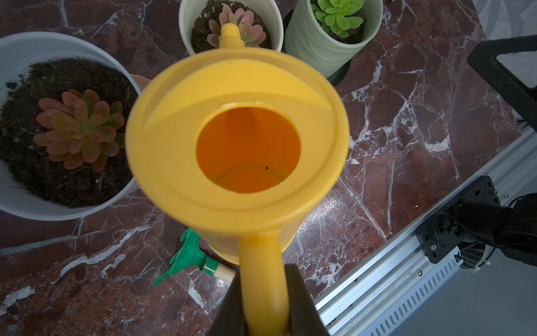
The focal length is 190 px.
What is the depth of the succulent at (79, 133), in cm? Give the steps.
Actual size: about 5.8 cm
Edge pixels: (76, 167), (83, 93)
Size in the image = sqrt((83 - 76)^2 + (167 - 93)^2) = 74 px
Distance from the camera = focal length * actual size / size in the image = 190 * 5.8 / 74 = 14.9 cm
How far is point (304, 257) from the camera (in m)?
0.31
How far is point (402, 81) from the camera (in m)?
0.35
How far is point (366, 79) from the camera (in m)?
0.34
